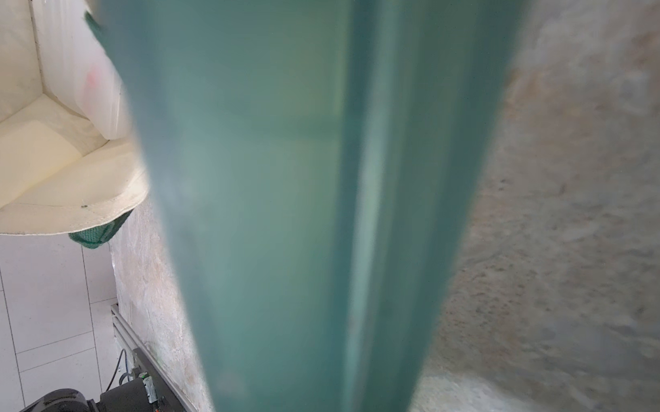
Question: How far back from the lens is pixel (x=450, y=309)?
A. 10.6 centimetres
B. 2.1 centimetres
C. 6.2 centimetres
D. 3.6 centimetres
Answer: A

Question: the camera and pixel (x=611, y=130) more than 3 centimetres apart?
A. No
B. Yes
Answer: B

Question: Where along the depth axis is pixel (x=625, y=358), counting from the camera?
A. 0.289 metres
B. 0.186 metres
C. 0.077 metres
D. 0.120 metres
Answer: C

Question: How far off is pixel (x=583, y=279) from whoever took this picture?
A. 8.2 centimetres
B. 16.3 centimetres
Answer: A

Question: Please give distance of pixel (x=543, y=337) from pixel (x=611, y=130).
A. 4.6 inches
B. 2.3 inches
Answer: B

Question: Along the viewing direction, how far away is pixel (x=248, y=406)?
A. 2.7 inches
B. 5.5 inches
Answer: B

